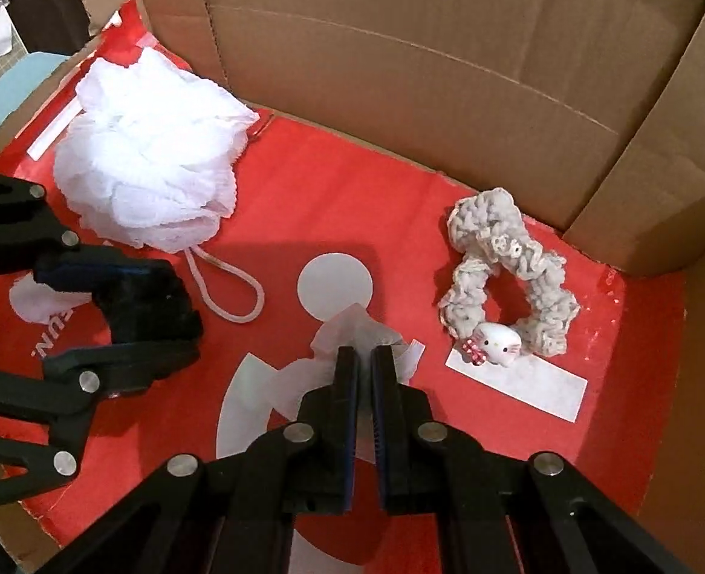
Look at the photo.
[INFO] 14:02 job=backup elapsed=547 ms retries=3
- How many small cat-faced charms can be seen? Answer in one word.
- One
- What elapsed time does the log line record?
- 547 ms
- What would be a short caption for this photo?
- Robot gripper sorting soft items in a box
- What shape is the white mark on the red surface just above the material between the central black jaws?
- A circle
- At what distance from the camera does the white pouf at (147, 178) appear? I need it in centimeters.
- Roughly 13.1 cm.
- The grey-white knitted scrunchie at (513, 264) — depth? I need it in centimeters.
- Roughly 12.5 cm.
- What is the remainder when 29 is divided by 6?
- The remainder is 5.
